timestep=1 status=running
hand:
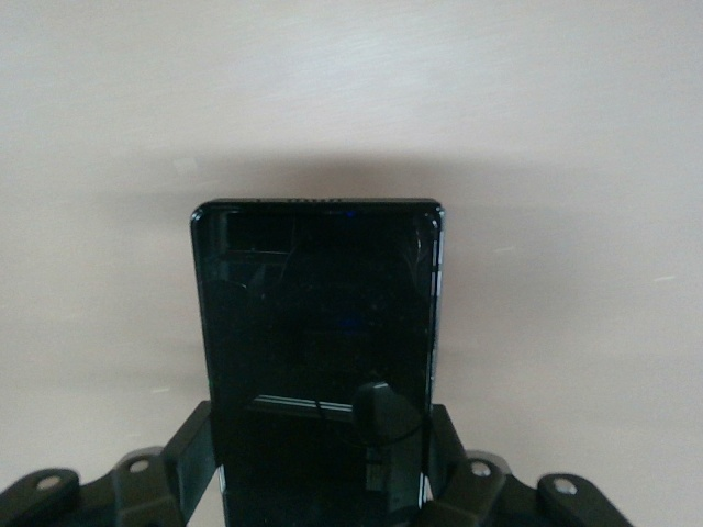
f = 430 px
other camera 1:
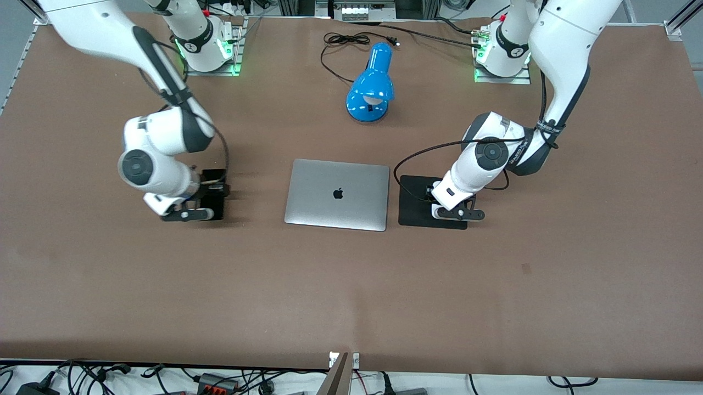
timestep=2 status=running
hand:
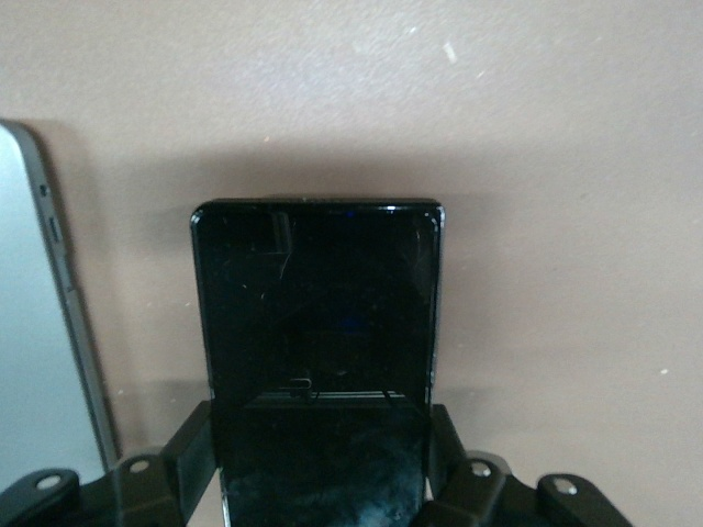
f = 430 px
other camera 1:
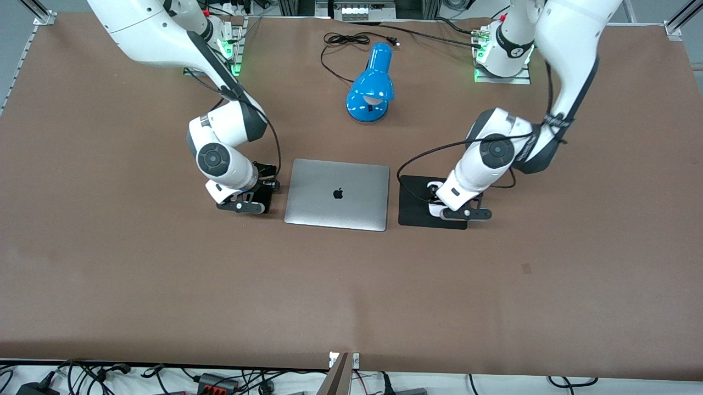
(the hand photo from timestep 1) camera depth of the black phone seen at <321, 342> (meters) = 0.13
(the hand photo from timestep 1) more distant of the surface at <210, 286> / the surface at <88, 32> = surface at <88, 32>
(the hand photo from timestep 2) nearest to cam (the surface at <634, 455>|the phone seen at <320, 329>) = phone seen at <320, 329>
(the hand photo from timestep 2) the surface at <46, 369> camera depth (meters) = 0.14
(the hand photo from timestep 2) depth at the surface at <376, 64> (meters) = 0.12
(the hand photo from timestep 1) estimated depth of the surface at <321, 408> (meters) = 0.13
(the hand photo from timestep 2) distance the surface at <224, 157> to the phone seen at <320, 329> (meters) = 0.06
